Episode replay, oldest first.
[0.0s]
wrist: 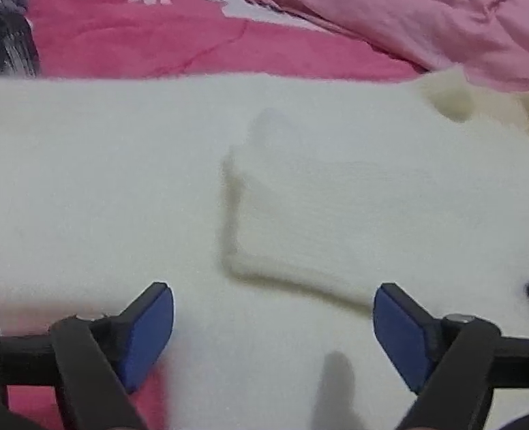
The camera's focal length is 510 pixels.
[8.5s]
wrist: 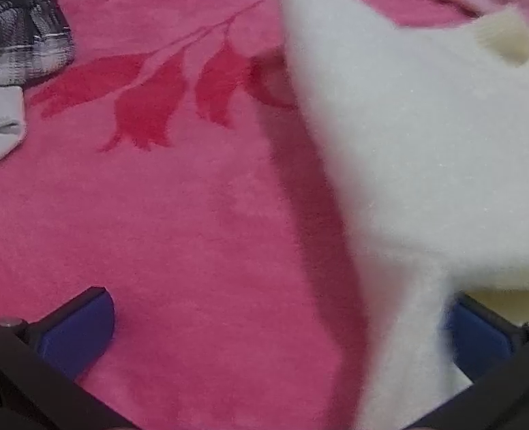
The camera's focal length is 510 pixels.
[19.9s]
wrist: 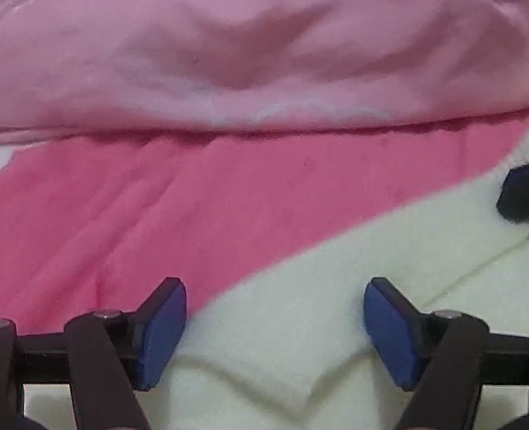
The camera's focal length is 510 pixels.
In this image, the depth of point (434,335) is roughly 10.5cm.
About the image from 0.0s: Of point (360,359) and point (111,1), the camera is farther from point (111,1).
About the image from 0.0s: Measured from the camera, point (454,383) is 7.7cm away.
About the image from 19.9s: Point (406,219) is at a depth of 18.1cm.
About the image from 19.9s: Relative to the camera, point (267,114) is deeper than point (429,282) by 7.1cm.
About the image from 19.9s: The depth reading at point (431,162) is 21.4cm.
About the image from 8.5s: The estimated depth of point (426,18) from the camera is 37.8cm.
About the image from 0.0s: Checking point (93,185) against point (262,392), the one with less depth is point (262,392).
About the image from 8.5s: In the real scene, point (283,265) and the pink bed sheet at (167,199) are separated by 5.3cm, point to point.
